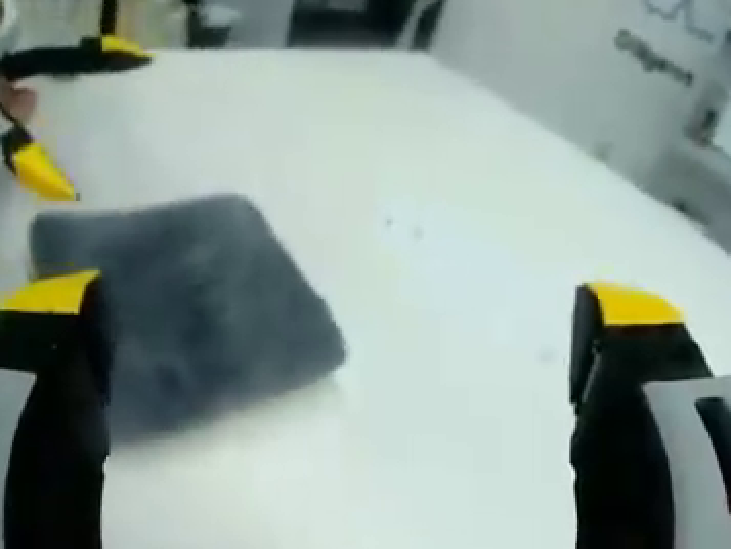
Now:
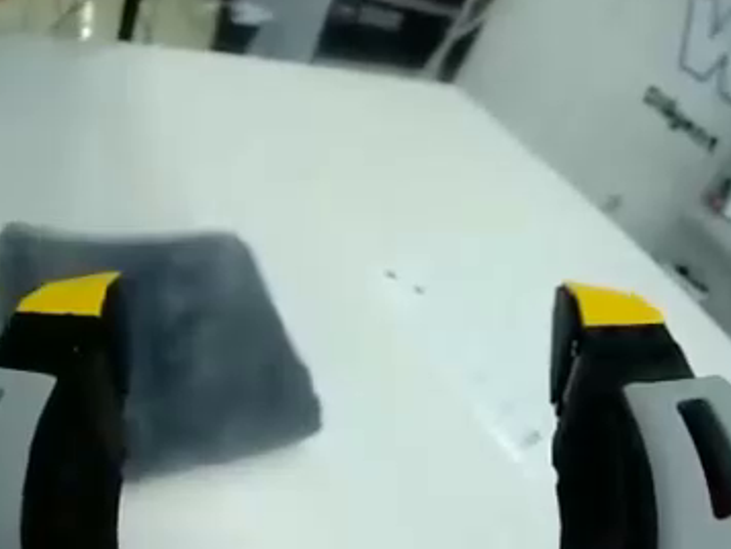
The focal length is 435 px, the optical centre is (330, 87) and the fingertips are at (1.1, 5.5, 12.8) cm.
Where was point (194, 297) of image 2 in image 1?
[215, 249]
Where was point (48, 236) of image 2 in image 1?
[73, 218]
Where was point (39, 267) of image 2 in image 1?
[71, 243]
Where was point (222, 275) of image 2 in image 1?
[236, 229]
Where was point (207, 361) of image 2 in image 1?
[236, 304]
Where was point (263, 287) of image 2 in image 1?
[275, 238]
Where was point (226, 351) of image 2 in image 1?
[251, 294]
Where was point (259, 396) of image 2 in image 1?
[286, 333]
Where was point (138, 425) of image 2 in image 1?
[175, 370]
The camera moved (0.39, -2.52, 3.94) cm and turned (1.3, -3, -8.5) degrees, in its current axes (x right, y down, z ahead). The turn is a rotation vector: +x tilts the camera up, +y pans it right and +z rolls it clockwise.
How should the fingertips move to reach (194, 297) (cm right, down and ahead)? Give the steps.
In image 1: (215, 249)
Lens distortion: too large to triangulate
Estimated depth ≈ 24.0 cm
Right of the camera ≈ -8.5 cm
Down from the camera ≈ 13.1 cm
Offset = (right, down, depth) − fingertips = (-8.5, 13.1, 24.0) − (1.1, 5.5, 12.8) = (-9.6, 7.6, 11.2) cm
Would the fingertips close on that exact spot? no
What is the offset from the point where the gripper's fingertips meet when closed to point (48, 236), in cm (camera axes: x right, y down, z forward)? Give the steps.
In image 1: (73, 218)
Lens distortion: too large to triangulate
Estimated depth ≈ 22.0 cm
Right of the camera ≈ -17.9 cm
Down from the camera ≈ 9.4 cm
Offset = (right, down, depth) − fingertips = (-17.9, 9.4, 22.0) − (1.1, 5.5, 12.8) = (-19.0, 3.9, 9.2) cm
Would the fingertips close on that exact spot? no
